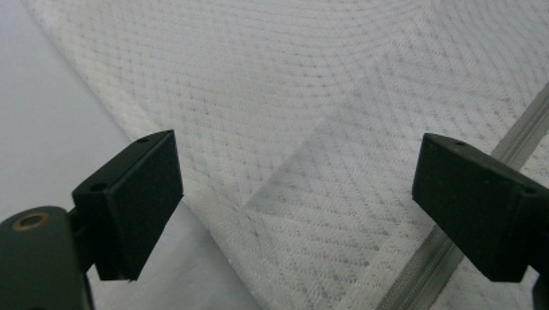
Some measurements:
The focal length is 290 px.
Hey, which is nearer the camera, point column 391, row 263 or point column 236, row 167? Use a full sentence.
Of point column 391, row 263 and point column 236, row 167, the lower depth value goes to point column 391, row 263.
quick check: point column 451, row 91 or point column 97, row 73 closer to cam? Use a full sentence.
Weighing point column 451, row 91 against point column 97, row 73 for camera distance, the nearer is point column 451, row 91.
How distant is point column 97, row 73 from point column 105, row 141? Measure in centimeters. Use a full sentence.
The straight-line distance between point column 105, row 141 and point column 97, row 73 is 5.3 centimeters.
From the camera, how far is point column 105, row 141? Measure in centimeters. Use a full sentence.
The camera is separated from point column 105, row 141 by 17.1 centimeters.
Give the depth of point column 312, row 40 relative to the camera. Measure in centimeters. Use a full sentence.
Point column 312, row 40 has a depth from the camera of 18.2 centimeters.
